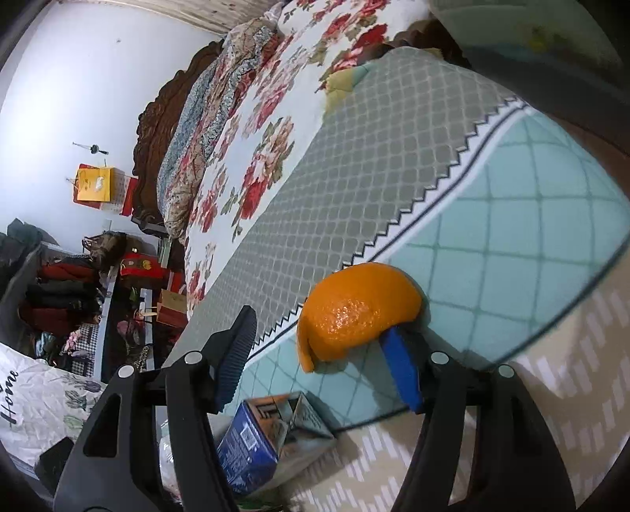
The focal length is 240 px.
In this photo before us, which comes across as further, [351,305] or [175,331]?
[175,331]

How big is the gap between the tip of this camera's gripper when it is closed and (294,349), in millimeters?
54

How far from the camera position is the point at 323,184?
195 millimetres

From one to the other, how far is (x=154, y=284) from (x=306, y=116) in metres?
2.017

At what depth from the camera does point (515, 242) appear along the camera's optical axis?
7.7 centimetres

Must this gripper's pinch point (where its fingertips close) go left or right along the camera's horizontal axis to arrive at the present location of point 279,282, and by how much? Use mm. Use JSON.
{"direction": "left", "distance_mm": 32}

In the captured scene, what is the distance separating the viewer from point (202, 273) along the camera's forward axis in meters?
0.657

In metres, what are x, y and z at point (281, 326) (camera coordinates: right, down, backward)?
(-0.027, 0.059, -0.188)

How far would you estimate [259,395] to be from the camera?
18.6 cm

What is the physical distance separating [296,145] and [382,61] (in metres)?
0.233

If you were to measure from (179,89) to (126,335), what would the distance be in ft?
6.339

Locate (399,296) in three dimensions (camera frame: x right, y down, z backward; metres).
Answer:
(0.037, 0.019, -0.101)

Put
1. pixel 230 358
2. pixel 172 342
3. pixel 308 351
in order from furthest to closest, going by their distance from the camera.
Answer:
1. pixel 172 342
2. pixel 308 351
3. pixel 230 358

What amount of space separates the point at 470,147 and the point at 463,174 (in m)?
0.017

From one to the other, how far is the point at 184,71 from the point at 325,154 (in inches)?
84.94

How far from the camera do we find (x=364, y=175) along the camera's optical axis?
0.521 feet

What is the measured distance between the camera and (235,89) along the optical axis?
957mm

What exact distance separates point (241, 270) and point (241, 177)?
0.384m

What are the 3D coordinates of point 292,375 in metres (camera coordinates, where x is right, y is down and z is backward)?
(-0.016, 0.090, -0.161)

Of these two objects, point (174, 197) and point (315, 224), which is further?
point (174, 197)

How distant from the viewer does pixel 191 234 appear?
3.177 feet

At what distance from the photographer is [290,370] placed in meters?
0.165

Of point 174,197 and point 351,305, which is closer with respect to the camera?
point 351,305

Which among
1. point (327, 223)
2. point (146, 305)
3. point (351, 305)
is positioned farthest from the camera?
point (146, 305)

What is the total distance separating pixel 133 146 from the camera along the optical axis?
1502 mm

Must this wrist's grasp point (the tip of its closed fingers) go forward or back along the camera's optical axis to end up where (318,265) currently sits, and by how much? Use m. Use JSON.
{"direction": "forward", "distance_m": 0.044}

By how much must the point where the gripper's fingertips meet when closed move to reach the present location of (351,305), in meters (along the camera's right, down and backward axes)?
(0.015, -0.013, 0.022)
